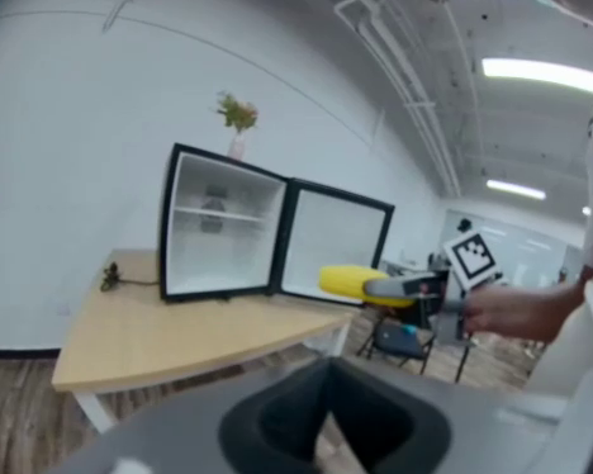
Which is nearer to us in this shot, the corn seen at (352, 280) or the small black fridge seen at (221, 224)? The corn.
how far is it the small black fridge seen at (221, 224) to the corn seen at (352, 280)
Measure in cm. About 69 cm.
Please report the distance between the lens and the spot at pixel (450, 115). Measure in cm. About 256 cm.
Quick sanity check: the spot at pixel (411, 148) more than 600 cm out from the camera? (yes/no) No.
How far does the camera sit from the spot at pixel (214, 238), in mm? About 807 mm.
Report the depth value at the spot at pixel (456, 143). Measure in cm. About 306 cm.
